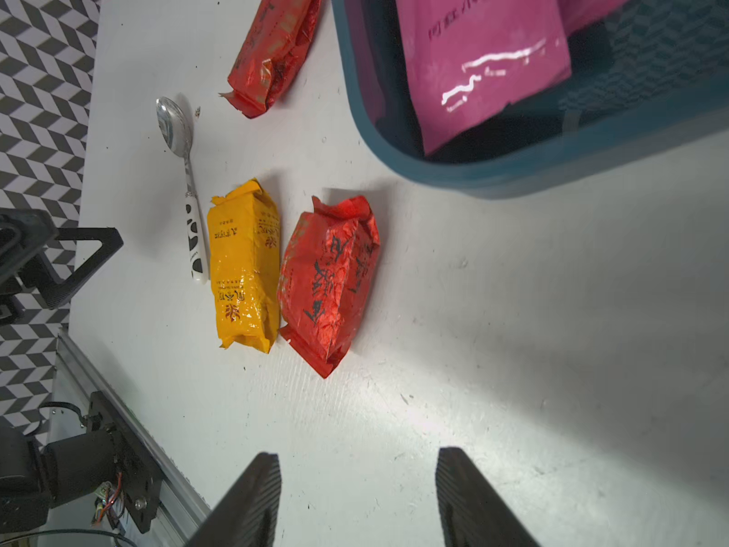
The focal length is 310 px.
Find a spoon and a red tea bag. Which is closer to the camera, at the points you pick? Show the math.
Spoon: pixel (175, 126), depth ≈ 30.2 cm
Red tea bag: pixel (332, 251), depth ≈ 16.5 cm
Comparison: 16.5 < 30.2
Closer: red tea bag
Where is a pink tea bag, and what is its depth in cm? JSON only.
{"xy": [485, 50], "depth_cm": 11.0}
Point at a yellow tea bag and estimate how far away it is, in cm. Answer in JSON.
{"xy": [244, 217], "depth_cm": 20.9}
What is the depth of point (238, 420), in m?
0.252
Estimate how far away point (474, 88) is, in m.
0.114
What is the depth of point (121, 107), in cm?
40.9
